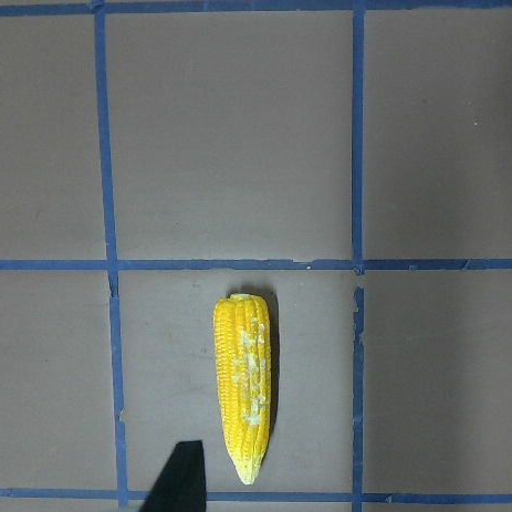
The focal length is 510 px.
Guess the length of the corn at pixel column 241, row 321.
close to 18.4cm
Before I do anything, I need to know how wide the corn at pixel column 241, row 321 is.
It measures about 4.7cm.
